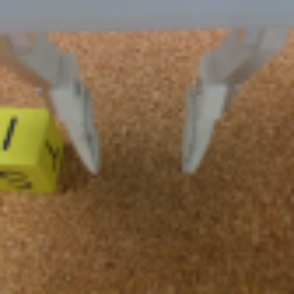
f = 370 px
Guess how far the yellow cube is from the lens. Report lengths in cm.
18.8 cm
